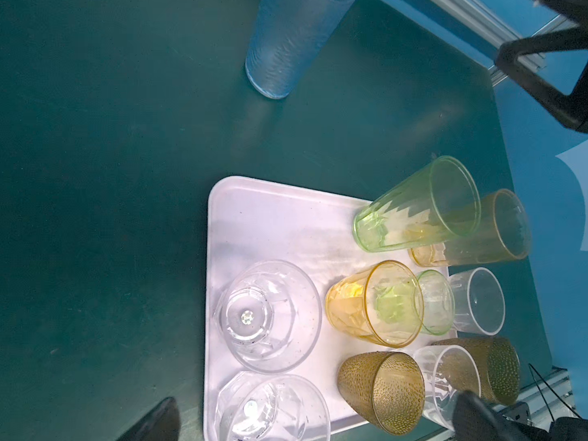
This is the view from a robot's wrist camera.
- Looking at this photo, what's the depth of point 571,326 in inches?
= 22
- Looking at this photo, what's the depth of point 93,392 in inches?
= 9
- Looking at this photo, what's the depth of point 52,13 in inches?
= 11
